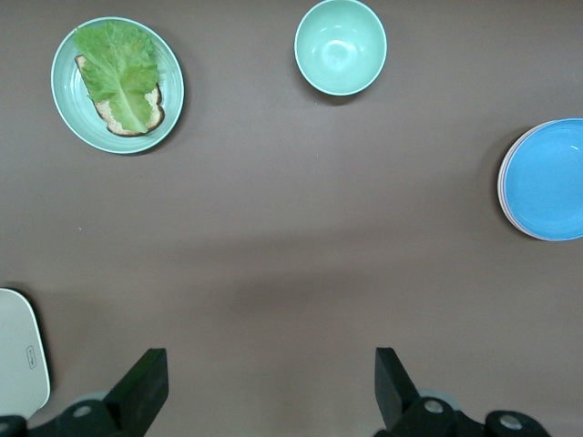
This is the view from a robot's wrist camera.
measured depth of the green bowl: 54.9cm
